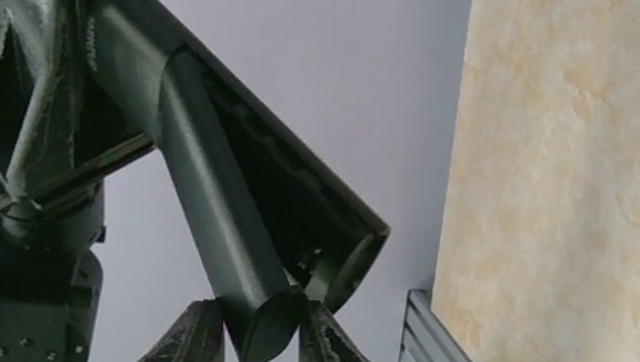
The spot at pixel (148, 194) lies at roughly 70.0 cm from the camera.
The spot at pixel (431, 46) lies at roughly 71.7 cm from the camera.
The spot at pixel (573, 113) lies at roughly 47.9 cm from the camera.
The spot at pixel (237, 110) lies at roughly 14.6 cm from the camera.
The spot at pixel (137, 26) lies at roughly 15.2 cm from the camera.
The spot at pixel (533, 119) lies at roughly 53.1 cm from the camera.
